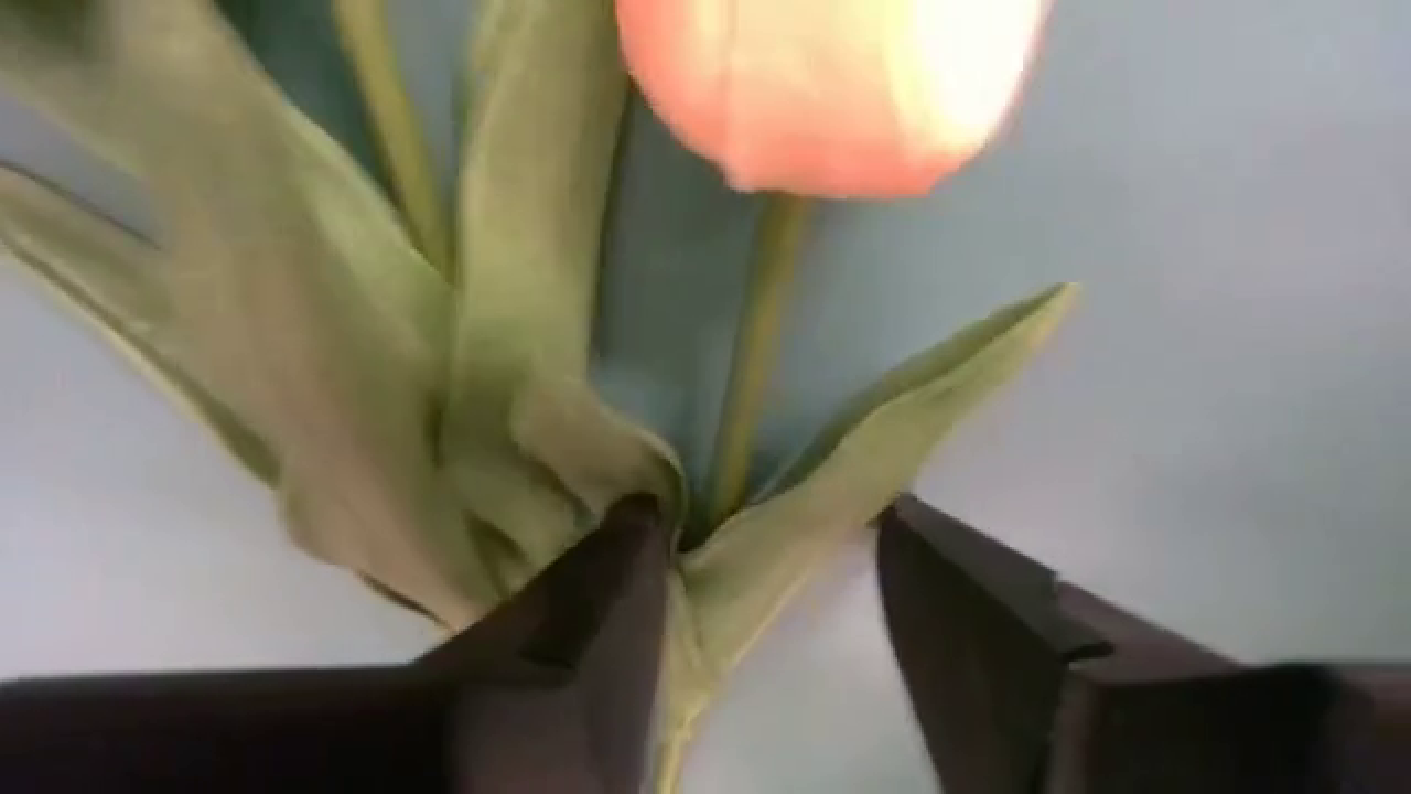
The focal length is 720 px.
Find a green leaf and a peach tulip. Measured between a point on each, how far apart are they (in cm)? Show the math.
Green leaf: pixel (545, 69), depth ≈ 8.2 cm
Peach tulip: pixel (834, 98), depth ≈ 6.5 cm
Difference across the image ≈ 3.2 cm
Depth difference = 8.2 - 6.5 = 1.7 cm
Total distance = √(difference across the image² + depth difference²) = √(3.2² + 1.7²) = 3.6 cm
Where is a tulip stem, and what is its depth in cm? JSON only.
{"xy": [757, 318], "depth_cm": 9.6}
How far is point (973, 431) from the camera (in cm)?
10.4
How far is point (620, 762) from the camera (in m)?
0.070
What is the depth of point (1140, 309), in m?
0.093
